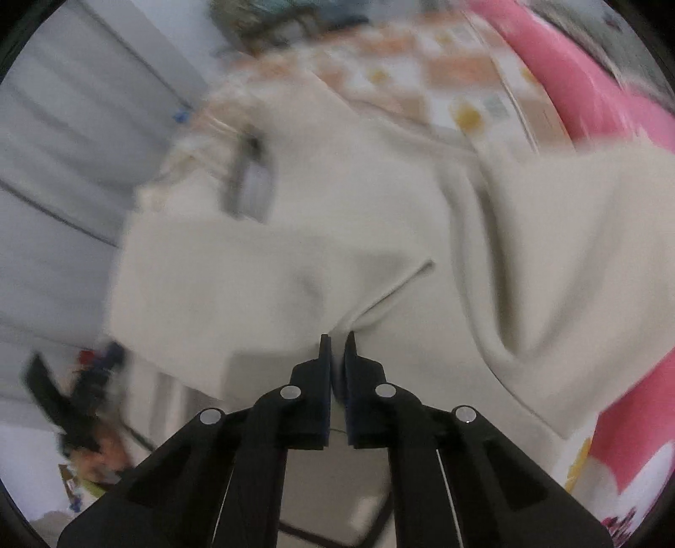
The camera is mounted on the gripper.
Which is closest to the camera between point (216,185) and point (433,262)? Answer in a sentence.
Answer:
Between point (216,185) and point (433,262), the lens is nearest to point (433,262).
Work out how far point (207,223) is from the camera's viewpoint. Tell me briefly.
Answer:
Point (207,223) is at a depth of 23.5 centimetres.
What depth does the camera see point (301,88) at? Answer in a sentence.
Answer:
The distance between the camera and point (301,88) comes out to 18.5 centimetres.
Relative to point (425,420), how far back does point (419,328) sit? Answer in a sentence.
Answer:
Point (419,328) is farther from the camera than point (425,420) by 8.0 centimetres.
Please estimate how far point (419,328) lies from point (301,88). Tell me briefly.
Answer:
Point (419,328) and point (301,88) sit about 21.8 centimetres from each other.
